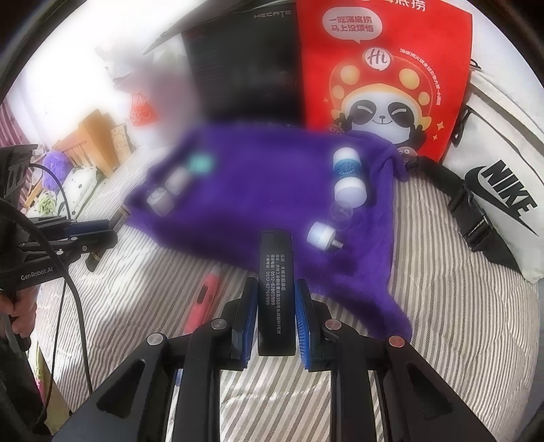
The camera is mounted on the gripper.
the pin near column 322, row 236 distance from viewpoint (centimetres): 18.8
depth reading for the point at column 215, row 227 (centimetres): 23.7
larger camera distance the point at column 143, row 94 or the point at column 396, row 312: point at column 143, row 94
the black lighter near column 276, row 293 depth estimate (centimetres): 11.5
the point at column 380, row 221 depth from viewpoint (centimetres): 18.8
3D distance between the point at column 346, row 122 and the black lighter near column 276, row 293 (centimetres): 25.9
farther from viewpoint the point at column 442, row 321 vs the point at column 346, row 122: point at column 346, row 122
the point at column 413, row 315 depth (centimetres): 15.4
